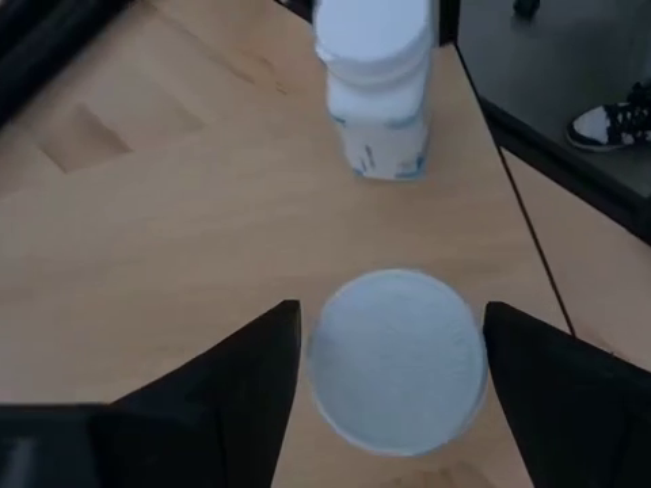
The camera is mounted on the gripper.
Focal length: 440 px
What distance separates the white cap from the camera? Measure in cm. Leave out the unit.

9.6

To pick up the white cap, how wide is it across? Measure in cm. Leave out the unit.

4.0

